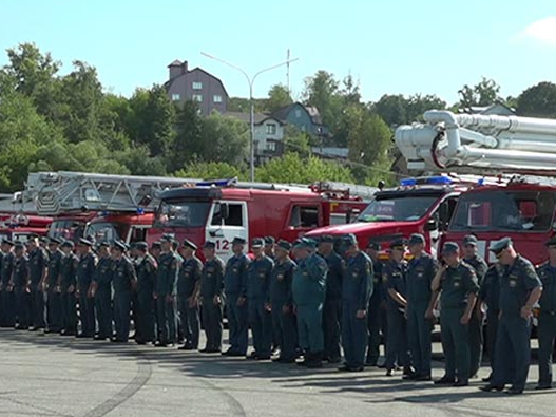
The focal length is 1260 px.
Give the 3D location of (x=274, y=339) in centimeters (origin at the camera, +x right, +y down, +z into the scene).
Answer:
(-5, 176, 1697)

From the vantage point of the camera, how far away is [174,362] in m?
16.4

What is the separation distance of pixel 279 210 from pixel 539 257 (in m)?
8.05

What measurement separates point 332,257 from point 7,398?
5.67m

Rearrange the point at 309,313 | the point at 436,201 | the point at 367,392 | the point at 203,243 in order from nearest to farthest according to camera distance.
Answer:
the point at 367,392
the point at 309,313
the point at 436,201
the point at 203,243

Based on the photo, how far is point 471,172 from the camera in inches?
732

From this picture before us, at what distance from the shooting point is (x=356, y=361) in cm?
1562

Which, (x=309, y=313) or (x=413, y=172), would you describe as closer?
(x=309, y=313)

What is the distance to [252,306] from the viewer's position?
1708 cm

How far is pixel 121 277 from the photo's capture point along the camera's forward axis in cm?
1965

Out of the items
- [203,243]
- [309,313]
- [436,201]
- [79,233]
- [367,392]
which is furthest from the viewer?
[79,233]

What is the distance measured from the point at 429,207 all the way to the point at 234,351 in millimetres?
3837

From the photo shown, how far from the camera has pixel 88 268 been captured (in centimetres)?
2049

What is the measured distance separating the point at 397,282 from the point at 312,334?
4.89 feet

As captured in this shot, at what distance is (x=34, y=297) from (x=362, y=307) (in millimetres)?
8718

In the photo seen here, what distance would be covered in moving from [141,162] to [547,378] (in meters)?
66.6

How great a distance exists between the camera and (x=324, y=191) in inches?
1012

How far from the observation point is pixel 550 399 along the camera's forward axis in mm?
13022

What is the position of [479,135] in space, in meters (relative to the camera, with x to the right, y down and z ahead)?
(2.87, -1.04, 18.24)

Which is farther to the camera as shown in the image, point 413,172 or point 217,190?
point 217,190

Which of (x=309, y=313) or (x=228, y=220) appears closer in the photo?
(x=309, y=313)

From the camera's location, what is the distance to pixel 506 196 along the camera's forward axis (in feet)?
59.5

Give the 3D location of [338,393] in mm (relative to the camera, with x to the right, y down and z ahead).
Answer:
(622, 1919, 13164)
